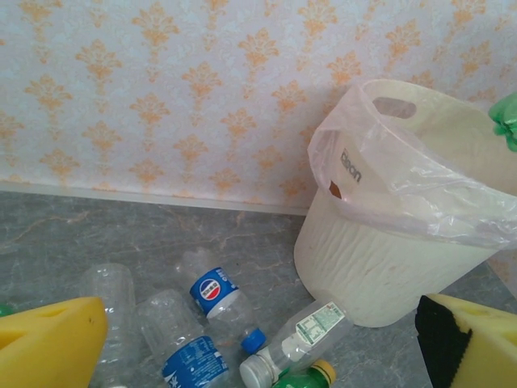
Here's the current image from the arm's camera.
If I put my fingers on the right side of the Pepsi-labelled bottle at (x=214, y=295), from the camera's view, are they between the Pepsi-labelled bottle at (x=214, y=295) and the green bottle at (x=311, y=377)?
a) yes b) no
a) yes
Coming at the green bottle at (x=311, y=377) from the same side as the Pepsi-labelled bottle at (x=214, y=295): is that the right or left in the camera image?
a) left b) right
a) left
Which of the green bottle at (x=311, y=377) or the Pepsi-labelled bottle at (x=214, y=295) leaves more empty space between itself and the bottom of the image?
a) the green bottle b) the Pepsi-labelled bottle
b) the Pepsi-labelled bottle
